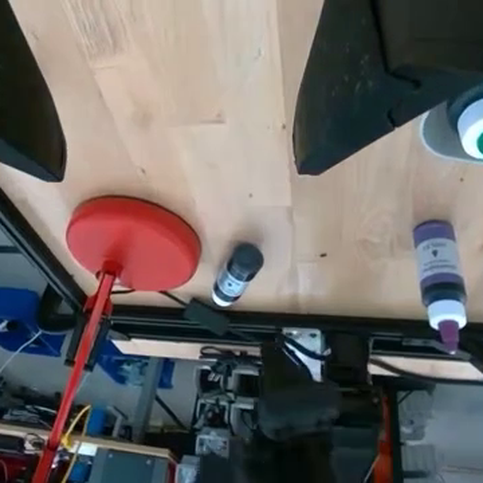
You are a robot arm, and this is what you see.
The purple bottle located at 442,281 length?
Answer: around 12 cm
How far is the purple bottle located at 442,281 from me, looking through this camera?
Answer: Looks like 35 cm.
